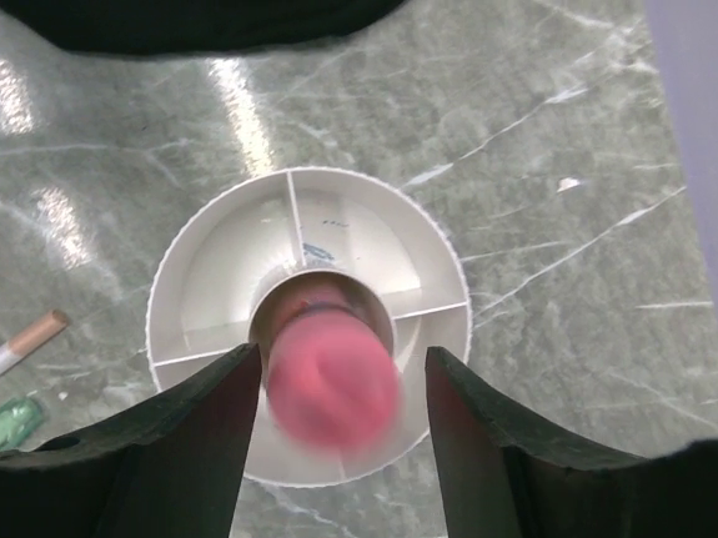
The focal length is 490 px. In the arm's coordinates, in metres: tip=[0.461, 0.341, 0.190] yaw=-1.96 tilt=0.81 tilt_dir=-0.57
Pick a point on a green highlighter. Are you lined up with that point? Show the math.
Green highlighter: at (5, 428)
Spot straight below the gripper: (335, 349)
Error right in the image ≈ -0.174 m
Error up in the image ≈ -0.071 m
Image right, in the arm's axes = (cos(yaw), sin(yaw)) = (cos(-1.96), sin(-1.96)) = (-0.379, -0.925)
Image up, in the arm's axes = (-sin(yaw), cos(yaw)) = (0.925, -0.379)
Move = error right · image right + error up · image up = -0.174 · (-0.379, -0.925) + (-0.071) · (0.925, -0.379) = (0.000, 0.188) m
Goal = tip + move = (0.461, 0.341) + (0.000, 0.188) = (0.461, 0.529) m
Length of the move = √(0.000² + 0.188²) = 0.188 m
Lined up (within 0.02 m)? 0.188 ≥ 0.02, so no
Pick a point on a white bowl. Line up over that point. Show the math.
White bowl: at (211, 265)
Spot straight below the gripper: (335, 349)
Error right in the image ≈ -0.056 m
Error up in the image ≈ 0.023 m
Image right, in the arm's axes = (cos(yaw), sin(yaw)) = (cos(-1.96), sin(-1.96)) = (-0.379, -0.925)
Image up, in the arm's axes = (-sin(yaw), cos(yaw)) = (0.925, -0.379)
Move = error right · image right + error up · image up = -0.056 · (-0.379, -0.925) + 0.023 · (0.925, -0.379) = (0.042, 0.043) m
Goal = tip + move = (0.461, 0.341) + (0.042, 0.043) = (0.503, 0.384) m
Length of the move = √(0.042² + 0.043²) = 0.060 m
Lined up before the move (within 0.02 m)? 0.060 ≥ 0.02, so no
